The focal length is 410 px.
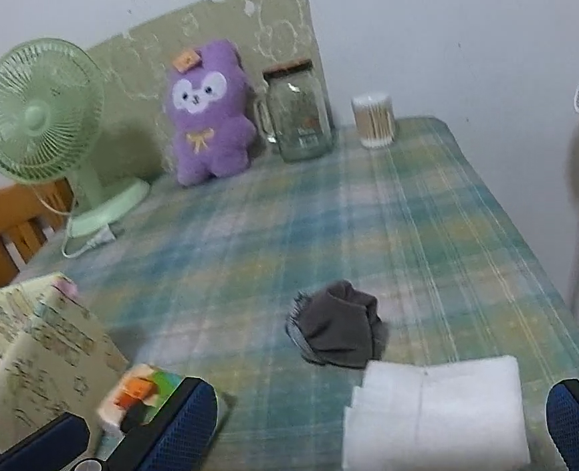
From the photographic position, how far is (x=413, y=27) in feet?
1.915

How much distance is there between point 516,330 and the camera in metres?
0.228

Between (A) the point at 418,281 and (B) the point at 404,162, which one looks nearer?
(A) the point at 418,281

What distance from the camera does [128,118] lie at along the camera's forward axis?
711 mm

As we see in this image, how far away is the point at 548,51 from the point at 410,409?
67.6 cm

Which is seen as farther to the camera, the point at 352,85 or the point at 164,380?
the point at 352,85

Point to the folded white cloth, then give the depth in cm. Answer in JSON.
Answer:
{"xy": [438, 425], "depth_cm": 16.7}

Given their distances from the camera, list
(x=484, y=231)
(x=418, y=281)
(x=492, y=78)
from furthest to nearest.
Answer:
(x=492, y=78)
(x=484, y=231)
(x=418, y=281)

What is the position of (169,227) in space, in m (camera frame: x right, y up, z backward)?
(-0.161, 0.013, -0.534)

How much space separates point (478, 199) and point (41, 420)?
41.3 centimetres

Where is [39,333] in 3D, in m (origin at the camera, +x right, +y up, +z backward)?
(-0.166, -0.057, -0.227)

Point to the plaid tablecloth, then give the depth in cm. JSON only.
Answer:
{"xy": [404, 221], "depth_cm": 37.7}

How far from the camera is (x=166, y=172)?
761mm

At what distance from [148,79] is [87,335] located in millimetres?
539

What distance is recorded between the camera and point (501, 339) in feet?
0.743

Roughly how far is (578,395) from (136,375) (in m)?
0.253

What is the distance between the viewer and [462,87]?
622 mm

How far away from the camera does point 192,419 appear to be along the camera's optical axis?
100mm

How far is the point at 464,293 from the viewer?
272mm
